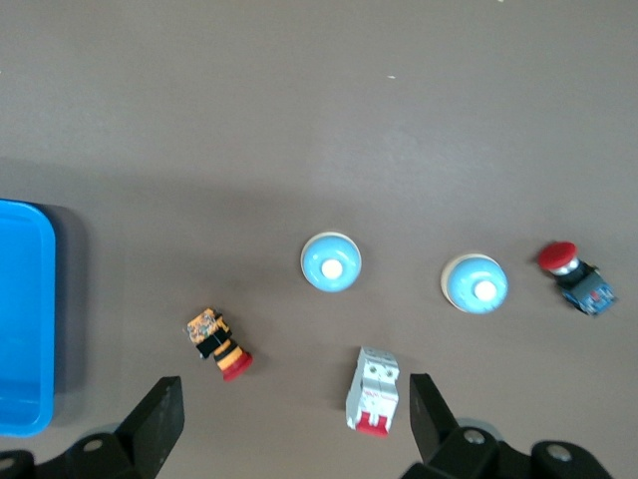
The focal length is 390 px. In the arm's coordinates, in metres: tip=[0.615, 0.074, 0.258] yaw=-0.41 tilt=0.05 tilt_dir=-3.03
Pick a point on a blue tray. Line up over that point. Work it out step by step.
Blue tray: pixel (27, 239)
Where the gripper would land: (317, 269)
Error right in the picture ~ -0.319 m
Error up in the picture ~ 0.031 m
Picture right, in the arm's axes = (cos(yaw), sin(yaw)) = (cos(-0.41), sin(-0.41)) = (0.917, -0.399)
Picture up, in the arm's axes = (-sin(yaw), cos(yaw)) = (0.399, 0.917)
Move = error right * picture right + error up * picture up = -0.319 * (0.917, -0.399) + 0.031 * (0.399, 0.917) = (-0.280, 0.156) m
Goal = tip + move = (0.615, 0.074) + (-0.280, 0.156) = (0.335, 0.230) m
Distance to move = sqrt((-0.280)**2 + 0.156**2) = 0.321 m
Already lined up (within 0.02 m)? 0.321 >= 0.02, so no
